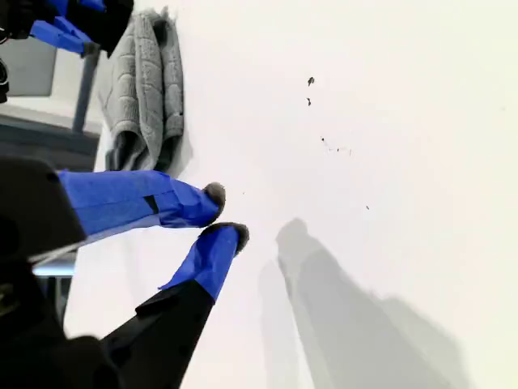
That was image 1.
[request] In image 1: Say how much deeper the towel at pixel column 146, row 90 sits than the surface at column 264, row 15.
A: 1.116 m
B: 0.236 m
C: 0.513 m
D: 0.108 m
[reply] D
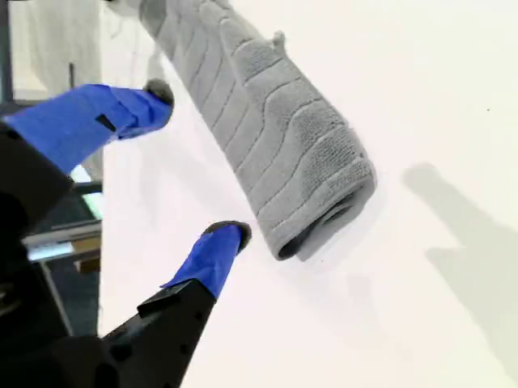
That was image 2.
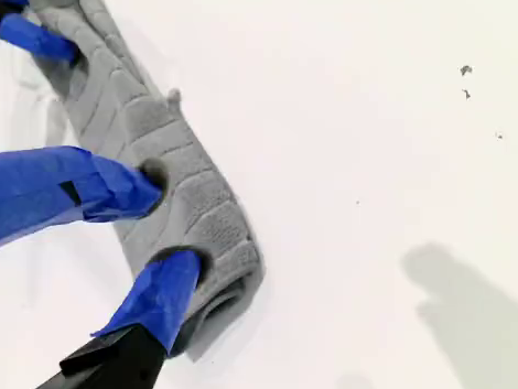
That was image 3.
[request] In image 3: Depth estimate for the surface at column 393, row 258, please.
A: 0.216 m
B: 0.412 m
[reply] A
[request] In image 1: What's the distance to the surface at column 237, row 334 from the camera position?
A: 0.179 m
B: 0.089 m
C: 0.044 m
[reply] A
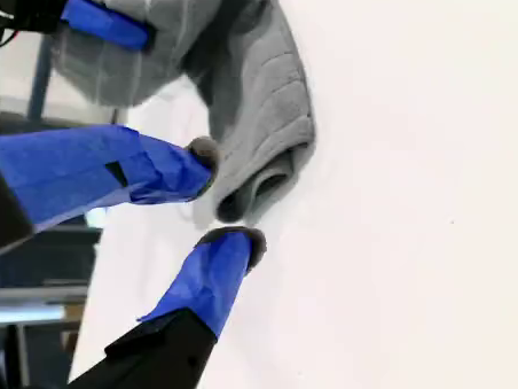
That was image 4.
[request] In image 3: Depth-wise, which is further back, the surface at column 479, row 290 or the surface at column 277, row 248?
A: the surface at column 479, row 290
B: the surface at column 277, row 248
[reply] B
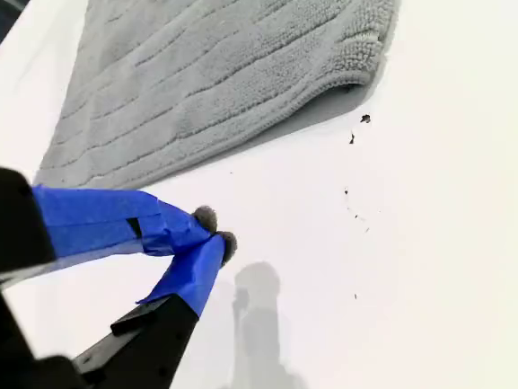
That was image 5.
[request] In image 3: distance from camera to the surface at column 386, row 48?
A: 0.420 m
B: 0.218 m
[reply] B
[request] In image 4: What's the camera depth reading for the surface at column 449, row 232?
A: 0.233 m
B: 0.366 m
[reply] A
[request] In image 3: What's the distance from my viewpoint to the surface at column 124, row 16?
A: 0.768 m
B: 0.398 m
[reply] B
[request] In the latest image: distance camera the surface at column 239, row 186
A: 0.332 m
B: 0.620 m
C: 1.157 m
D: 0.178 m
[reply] D
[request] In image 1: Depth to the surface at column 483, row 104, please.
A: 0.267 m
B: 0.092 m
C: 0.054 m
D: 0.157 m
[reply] B
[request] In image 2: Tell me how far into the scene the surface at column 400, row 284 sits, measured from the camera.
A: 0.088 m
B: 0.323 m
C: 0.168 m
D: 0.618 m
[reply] C
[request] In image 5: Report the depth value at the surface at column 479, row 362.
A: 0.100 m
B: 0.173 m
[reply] A
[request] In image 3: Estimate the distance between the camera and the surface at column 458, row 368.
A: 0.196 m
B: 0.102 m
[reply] A
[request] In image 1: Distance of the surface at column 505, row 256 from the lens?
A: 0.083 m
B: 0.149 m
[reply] A
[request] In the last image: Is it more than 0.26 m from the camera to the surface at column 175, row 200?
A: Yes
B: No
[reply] B
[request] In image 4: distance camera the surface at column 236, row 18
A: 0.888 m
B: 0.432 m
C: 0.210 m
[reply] B
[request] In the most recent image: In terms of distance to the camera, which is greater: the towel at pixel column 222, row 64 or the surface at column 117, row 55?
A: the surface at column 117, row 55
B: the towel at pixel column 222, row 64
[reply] A
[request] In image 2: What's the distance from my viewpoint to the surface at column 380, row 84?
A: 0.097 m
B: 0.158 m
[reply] B
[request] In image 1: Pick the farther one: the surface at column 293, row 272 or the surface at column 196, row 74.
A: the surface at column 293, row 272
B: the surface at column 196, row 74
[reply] B
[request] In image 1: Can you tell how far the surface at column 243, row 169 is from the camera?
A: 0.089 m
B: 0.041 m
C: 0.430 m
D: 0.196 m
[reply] D
